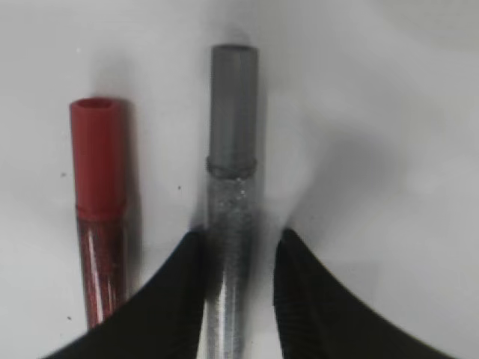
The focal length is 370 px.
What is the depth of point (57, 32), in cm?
9.8
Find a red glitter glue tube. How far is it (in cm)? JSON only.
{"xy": [99, 129], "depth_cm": 9.6}
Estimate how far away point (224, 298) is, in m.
0.12
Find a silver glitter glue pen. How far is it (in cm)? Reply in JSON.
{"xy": [232, 160], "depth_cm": 10.0}
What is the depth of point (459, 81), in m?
0.10
